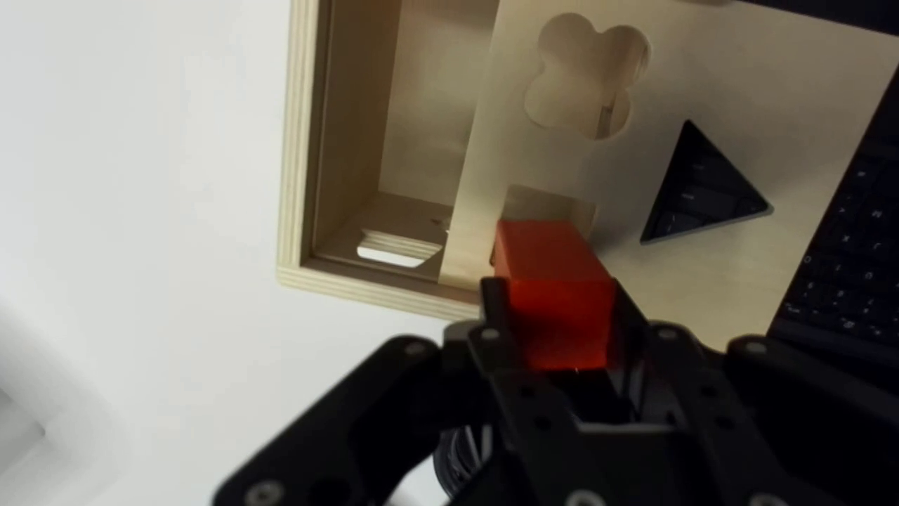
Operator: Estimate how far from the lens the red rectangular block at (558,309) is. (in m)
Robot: 0.150 meters.
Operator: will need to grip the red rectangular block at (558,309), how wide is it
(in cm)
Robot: 3.1 centimeters.
